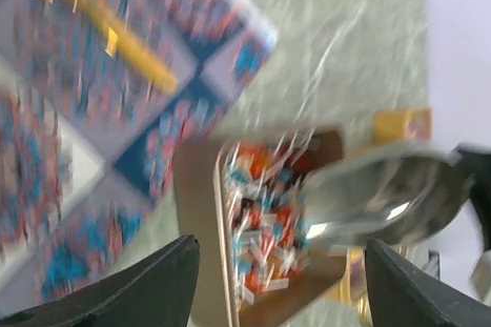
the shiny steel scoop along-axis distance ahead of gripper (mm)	175
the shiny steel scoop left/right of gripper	right
